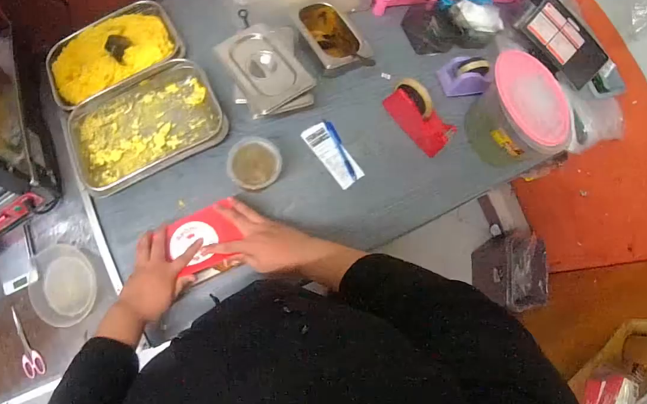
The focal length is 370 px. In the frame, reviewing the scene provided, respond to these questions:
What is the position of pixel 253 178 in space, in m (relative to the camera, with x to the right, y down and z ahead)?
(-0.118, -0.041, 0.615)

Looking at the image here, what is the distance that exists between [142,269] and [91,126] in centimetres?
35.8

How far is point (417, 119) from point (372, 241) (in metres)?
0.274

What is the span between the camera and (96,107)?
633 mm

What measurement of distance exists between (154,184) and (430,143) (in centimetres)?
58.5

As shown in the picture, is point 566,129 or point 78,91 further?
point 566,129

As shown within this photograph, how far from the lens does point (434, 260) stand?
155.7 centimetres

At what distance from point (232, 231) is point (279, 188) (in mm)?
145

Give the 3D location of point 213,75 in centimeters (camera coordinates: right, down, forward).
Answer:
(-21.3, -25.7, 68.1)

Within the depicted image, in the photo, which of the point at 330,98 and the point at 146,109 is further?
the point at 330,98

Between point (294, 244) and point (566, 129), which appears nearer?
point (294, 244)

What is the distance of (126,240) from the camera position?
64.2 centimetres

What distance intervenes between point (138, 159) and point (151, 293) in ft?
0.973

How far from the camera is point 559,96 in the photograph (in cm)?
68.1

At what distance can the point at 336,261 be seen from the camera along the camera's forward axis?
22.83 inches

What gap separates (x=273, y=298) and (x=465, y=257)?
54.94 inches

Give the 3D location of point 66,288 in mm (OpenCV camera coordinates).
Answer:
(-492, 157, 566)

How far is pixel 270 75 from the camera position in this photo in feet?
2.093

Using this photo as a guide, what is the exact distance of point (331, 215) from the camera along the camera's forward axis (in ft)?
2.316

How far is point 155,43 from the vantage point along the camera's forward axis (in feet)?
2.205

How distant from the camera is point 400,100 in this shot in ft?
2.397
